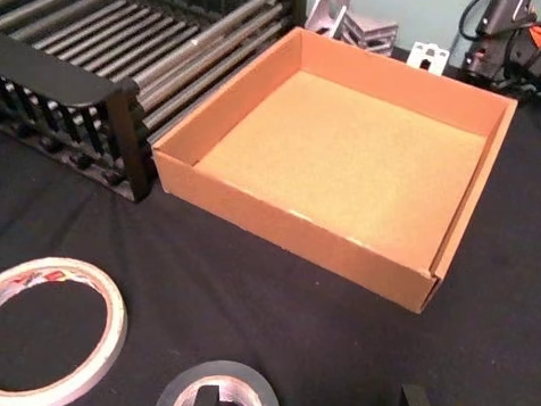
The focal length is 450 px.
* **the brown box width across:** 0.199 m
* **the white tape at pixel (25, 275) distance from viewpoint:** 0.267 m
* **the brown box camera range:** 0.355 m
